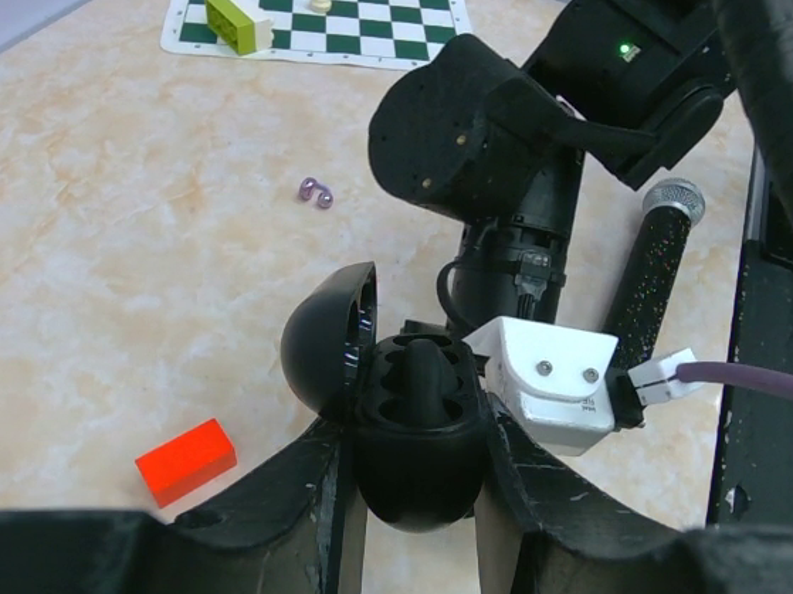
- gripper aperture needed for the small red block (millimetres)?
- 32 millimeters
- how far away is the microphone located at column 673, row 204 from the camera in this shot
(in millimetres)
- 518 millimeters
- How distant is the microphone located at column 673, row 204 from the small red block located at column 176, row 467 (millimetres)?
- 434 millimeters
